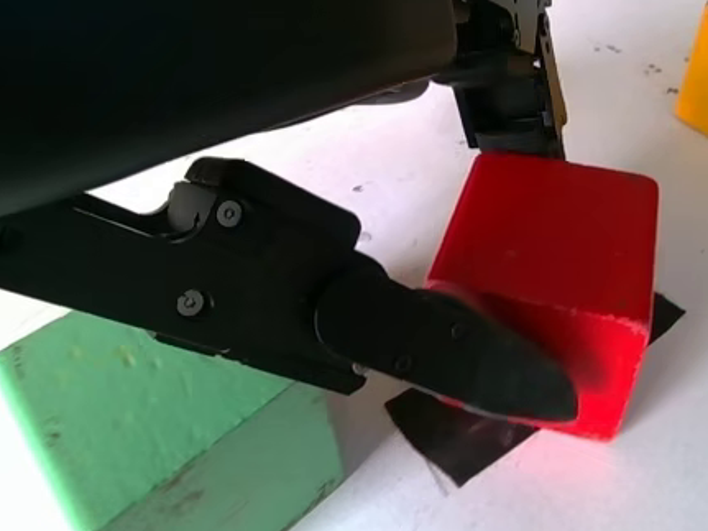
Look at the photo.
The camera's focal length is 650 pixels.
What distance is the spot at (707,193) from the camera at?
Approximately 20.4 centimetres.
What is the distance between the camera and the spot at (380,433)?
Somewhere near 16.0 centimetres.
I need the actual distance from the spot at (188,452) to the spot at (689,525), not the on-screen one.
~10.8 centimetres
